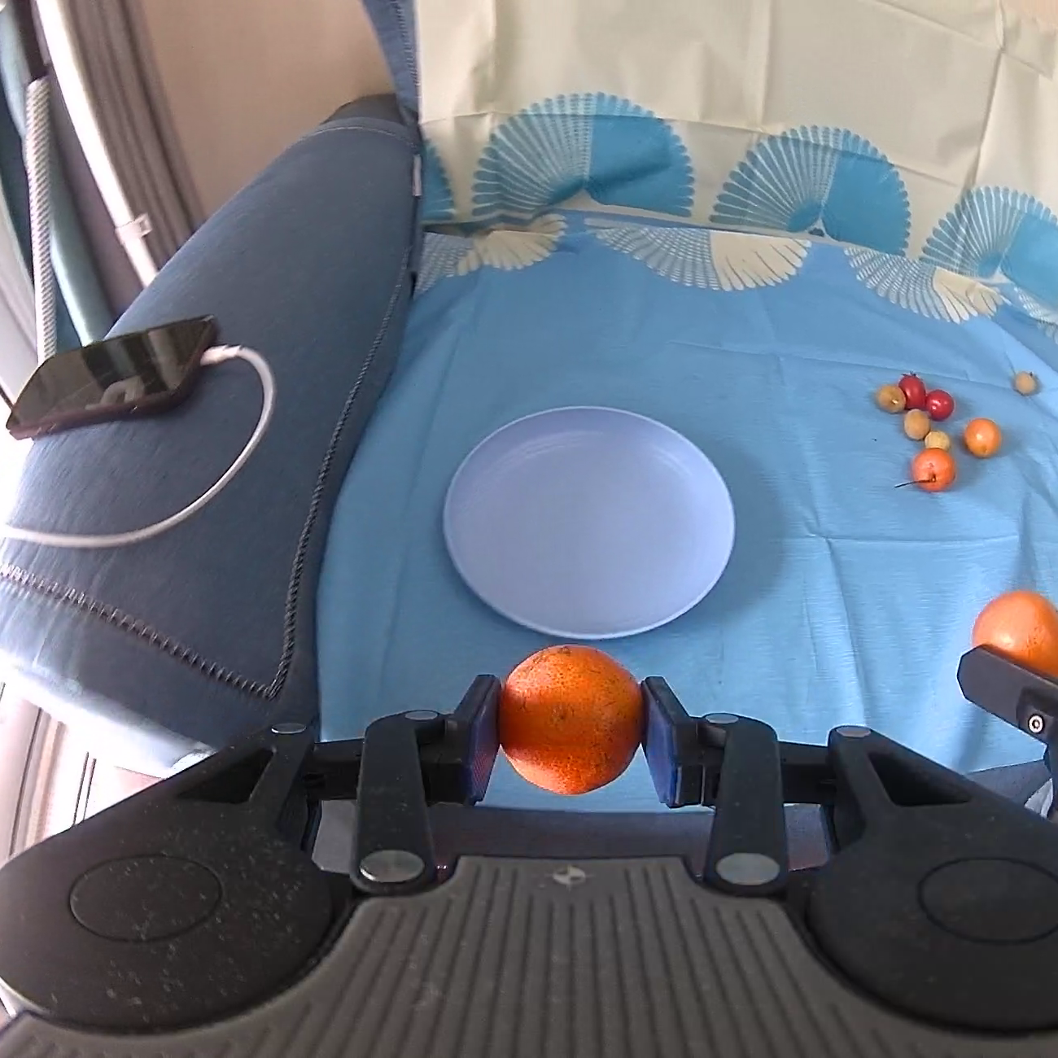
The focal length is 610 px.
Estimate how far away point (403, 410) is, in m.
0.475
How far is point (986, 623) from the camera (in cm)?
17.1
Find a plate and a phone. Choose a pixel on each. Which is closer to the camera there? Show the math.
Plate: at (588, 523), depth ≈ 43.0 cm
Phone: at (141, 373), depth ≈ 28.2 cm
Comparison: 28.2 < 43.0
Closer: phone
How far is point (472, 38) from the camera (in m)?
0.490
